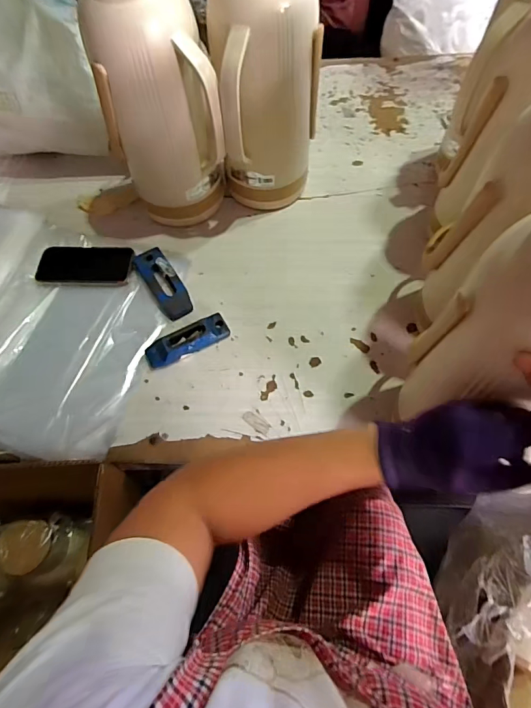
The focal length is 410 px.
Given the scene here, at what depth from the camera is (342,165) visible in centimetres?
84.8

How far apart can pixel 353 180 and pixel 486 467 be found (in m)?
0.663

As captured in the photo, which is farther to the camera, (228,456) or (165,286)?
(165,286)

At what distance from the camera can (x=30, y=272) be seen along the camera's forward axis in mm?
725

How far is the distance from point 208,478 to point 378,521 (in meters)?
0.327

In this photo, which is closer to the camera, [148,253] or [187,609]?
[187,609]

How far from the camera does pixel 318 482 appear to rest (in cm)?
37.6

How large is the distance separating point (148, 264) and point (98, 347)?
168 mm

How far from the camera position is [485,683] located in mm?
620

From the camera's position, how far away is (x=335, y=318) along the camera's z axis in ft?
2.238

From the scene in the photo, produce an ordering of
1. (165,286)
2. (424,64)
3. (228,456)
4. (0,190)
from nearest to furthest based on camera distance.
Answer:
(228,456) < (165,286) < (0,190) < (424,64)

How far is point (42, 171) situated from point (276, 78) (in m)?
0.626

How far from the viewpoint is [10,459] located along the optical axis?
1.980 ft

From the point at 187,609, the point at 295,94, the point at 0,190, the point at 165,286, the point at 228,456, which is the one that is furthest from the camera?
the point at 0,190

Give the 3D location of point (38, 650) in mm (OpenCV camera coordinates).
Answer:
(-129, 169, 235)

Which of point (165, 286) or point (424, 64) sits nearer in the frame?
point (165, 286)

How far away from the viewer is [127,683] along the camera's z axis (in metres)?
0.225

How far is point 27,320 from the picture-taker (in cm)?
69.5

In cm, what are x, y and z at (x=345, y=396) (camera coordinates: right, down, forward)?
(12.0, 6.3, 62.4)

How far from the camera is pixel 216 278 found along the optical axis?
2.371ft

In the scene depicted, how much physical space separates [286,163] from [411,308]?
12.83 inches

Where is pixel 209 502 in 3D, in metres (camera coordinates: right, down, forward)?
(-0.050, 0.131, 0.365)
